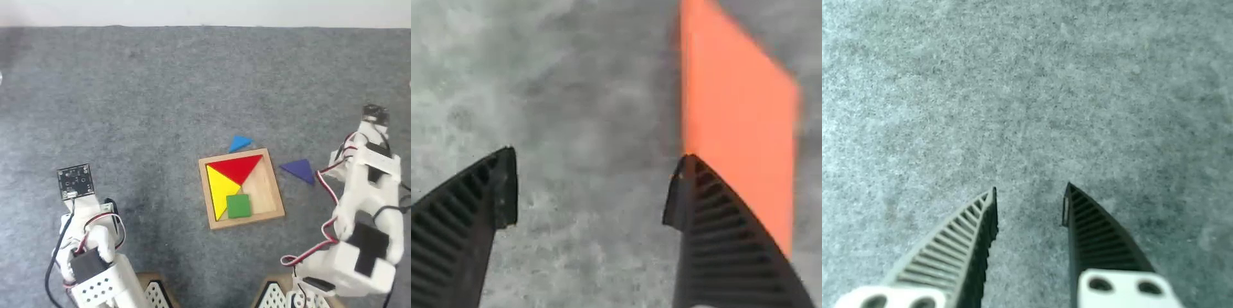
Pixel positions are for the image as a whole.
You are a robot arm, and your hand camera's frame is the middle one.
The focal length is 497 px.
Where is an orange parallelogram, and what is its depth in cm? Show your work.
Position in the image: (737, 113)
Edge pixels: (680, 126), (798, 121)
Span in pixels = sqrt((798 - 680)^2 + (126 - 121)^2) = 118 px
Real span ≈ 3.0 cm
Distance from the camera = focal length * real span / span in pixels = 497 * 3.0 / 118 = 12.6 cm
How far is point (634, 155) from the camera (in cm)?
13.0
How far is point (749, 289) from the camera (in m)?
0.083
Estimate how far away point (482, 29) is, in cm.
12.2
